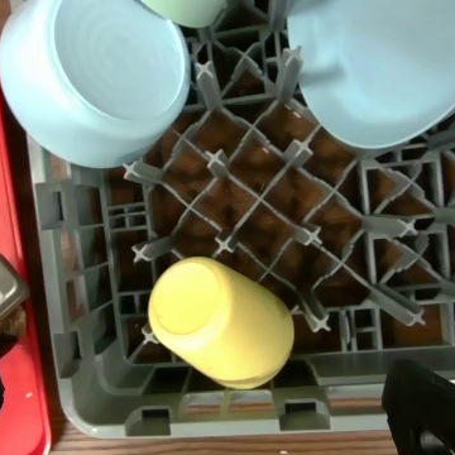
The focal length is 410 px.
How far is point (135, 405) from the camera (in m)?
0.28
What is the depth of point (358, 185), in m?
0.31
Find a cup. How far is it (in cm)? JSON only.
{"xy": [220, 320], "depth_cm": 22.7}
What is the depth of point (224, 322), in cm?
22.7
